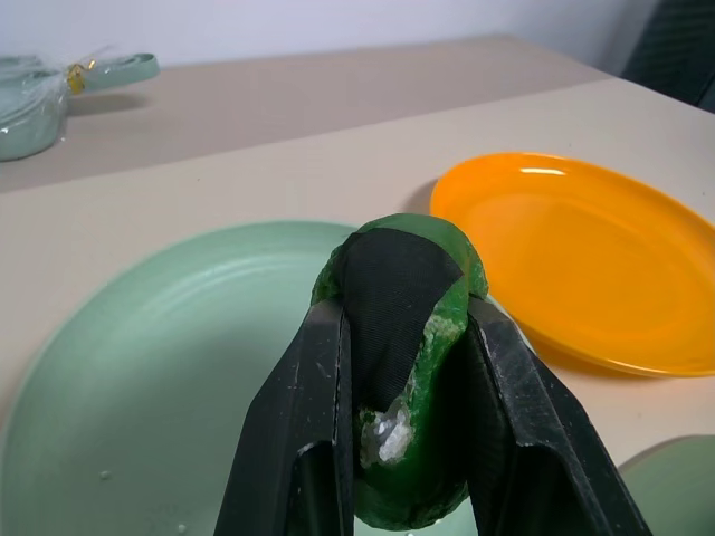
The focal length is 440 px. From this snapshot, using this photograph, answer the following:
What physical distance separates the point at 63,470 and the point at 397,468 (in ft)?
0.466

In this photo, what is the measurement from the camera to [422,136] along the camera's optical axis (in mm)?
395

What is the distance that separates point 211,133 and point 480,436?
356 mm

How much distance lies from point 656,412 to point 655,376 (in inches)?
0.67

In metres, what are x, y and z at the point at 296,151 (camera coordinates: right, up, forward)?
(-0.049, 0.095, 0.353)

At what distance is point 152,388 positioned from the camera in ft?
0.596

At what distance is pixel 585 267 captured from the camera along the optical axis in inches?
10.86

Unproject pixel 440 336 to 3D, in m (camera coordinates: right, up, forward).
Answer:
(0.013, -0.011, 0.071)

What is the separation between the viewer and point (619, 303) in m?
0.253

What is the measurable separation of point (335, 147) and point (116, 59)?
185 mm

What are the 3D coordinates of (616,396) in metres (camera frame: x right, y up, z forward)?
(0.123, -0.061, 0.208)

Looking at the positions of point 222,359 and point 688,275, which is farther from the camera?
point 688,275

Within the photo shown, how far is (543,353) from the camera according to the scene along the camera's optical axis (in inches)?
8.74

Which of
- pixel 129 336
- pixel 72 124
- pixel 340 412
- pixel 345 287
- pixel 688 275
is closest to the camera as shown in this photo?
pixel 340 412

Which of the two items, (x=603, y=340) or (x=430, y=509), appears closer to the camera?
(x=430, y=509)

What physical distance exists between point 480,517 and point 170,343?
0.167m

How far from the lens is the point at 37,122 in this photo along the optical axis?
1.041 ft

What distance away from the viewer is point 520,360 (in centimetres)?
6.8

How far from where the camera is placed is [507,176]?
34.1 centimetres

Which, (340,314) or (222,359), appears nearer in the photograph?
(340,314)

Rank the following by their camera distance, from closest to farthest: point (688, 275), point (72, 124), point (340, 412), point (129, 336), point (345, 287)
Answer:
1. point (340, 412)
2. point (345, 287)
3. point (129, 336)
4. point (688, 275)
5. point (72, 124)

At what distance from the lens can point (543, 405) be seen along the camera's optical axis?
0.202 ft

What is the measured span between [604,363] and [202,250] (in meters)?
0.205
